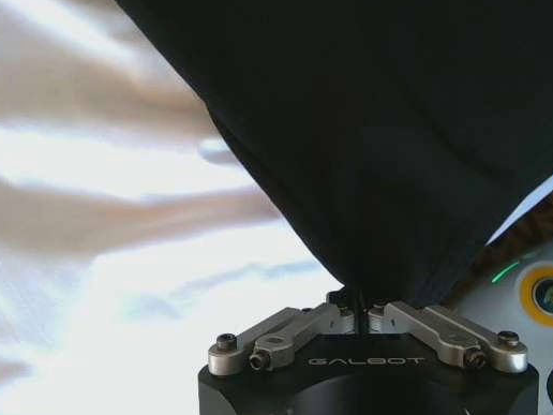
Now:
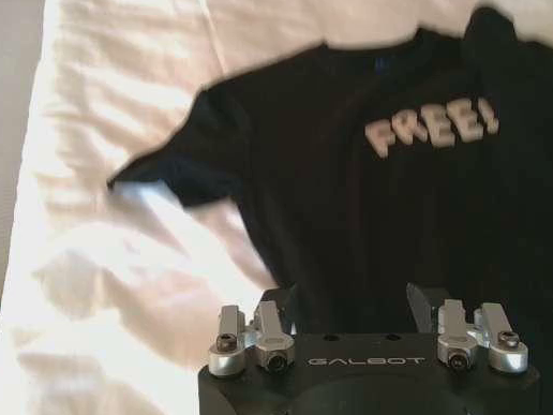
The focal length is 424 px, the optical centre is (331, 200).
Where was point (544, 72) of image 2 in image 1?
out of view
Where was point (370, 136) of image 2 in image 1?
out of view
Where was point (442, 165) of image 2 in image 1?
out of view
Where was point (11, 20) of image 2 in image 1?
out of view
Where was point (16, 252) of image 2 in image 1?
out of view
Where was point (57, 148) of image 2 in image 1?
out of view
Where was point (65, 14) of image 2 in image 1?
out of view
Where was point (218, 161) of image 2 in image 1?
out of view
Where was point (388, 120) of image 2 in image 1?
out of view
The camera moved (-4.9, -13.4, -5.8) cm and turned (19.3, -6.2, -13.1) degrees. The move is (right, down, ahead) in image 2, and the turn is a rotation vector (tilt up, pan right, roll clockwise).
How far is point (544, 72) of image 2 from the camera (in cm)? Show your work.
In image 1: out of view, so can't triangulate
Depth by eye ~ 50.3 cm
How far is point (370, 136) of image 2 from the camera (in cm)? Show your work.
In image 1: out of view, so can't triangulate
Depth by eye ~ 49.4 cm
